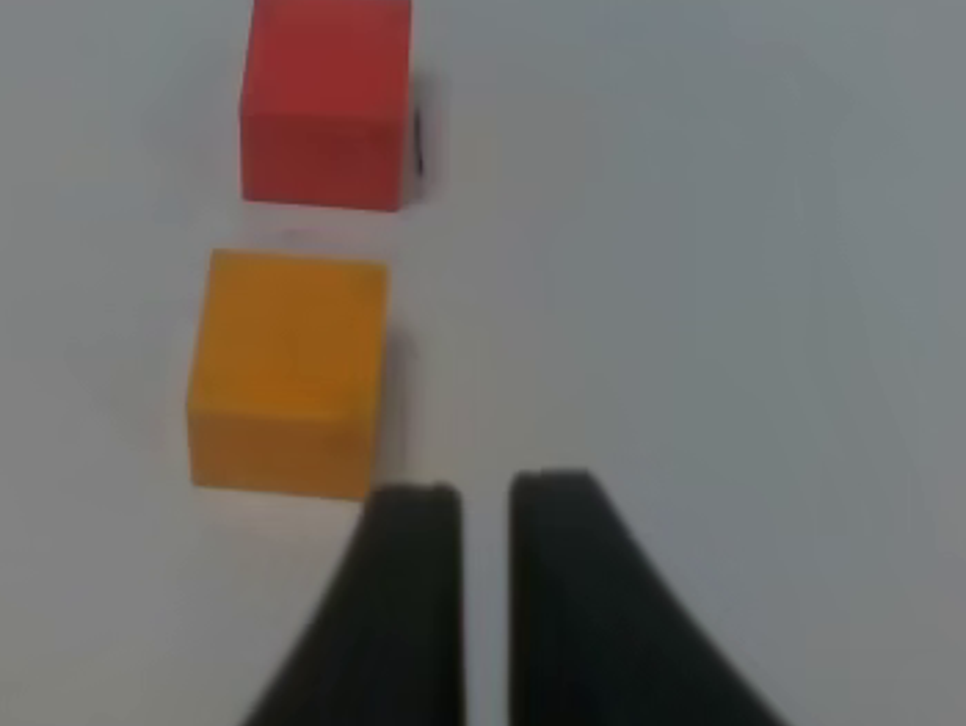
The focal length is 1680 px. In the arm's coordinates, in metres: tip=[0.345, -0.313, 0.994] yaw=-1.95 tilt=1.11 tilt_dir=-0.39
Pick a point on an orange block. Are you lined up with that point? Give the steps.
Orange block: at (282, 368)
Going straight down, the gripper lands: below the picture
Error right in the picture ≈ -0.018 m
Error up in the picture ≈ 0.145 m
Picture right, in the arm's axes = (cos(yaw), sin(yaw)) = (cos(-1.95), sin(-1.95)) = (-0.370, -0.929)
Picture up, in the arm's axes = (-sin(yaw), cos(yaw)) = (0.929, -0.370)
Move = error right × picture right + error up × picture up = -0.018 × (-0.370, -0.929) + 0.145 × (0.929, -0.370) = (0.141, -0.037) m
Target = tip + move = (0.345, -0.313) + (0.141, -0.037) = (0.486, -0.350) m
Length of the move = √(0.141² + (-0.037)²) = 0.146 m
Lined up (within 0.02 m)? 0.146 ≥ 0.02, so no
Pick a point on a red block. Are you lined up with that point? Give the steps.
Red block: at (329, 97)
Going straight down, the gripper lands: below the picture
Error right in the picture ≈ -0.009 m
Error up in the picture ≈ 0.217 m
Picture right, in the arm's axes = (cos(yaw), sin(yaw)) = (cos(-1.95), sin(-1.95)) = (-0.370, -0.929)
Picture up, in the arm's axes = (-sin(yaw), cos(yaw)) = (0.929, -0.370)
Move = error right × picture right + error up × picture up = -0.009 × (-0.370, -0.929) + 0.217 × (0.929, -0.370) = (0.205, -0.072) m
Target = tip + move = (0.345, -0.313) + (0.205, -0.072) = (0.550, -0.385) m
Length of the move = √(0.205² + (-0.072)²) = 0.217 m
Lined up (within 0.02 m)? 0.217 ≥ 0.02, so no
